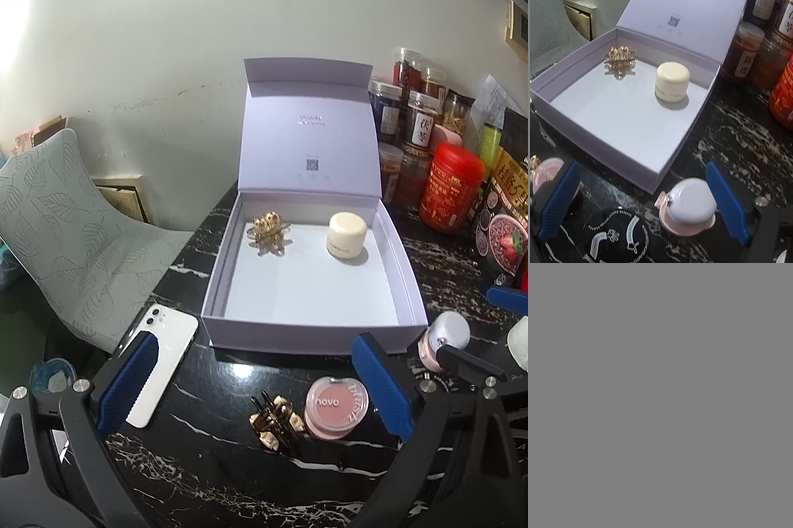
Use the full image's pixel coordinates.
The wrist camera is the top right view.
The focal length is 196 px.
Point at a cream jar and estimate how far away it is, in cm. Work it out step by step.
Pixel: (672, 82)
Edge pixels: (669, 103), (674, 61)
Apparent span = sqrt((674 - 669)**2 + (103 - 61)**2) = 42 px
True span ~ 6.7 cm
Distance = focal length * true span / apparent span = 196 * 6.7 / 42 = 31.3 cm
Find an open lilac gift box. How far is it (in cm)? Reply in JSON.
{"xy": [676, 149], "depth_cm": 21.2}
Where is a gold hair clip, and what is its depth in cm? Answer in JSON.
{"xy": [618, 61], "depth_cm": 34.8}
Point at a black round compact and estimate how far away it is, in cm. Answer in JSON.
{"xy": [618, 241], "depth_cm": 15.5}
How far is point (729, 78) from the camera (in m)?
0.367
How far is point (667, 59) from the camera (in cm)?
36.4
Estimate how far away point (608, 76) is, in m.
0.357
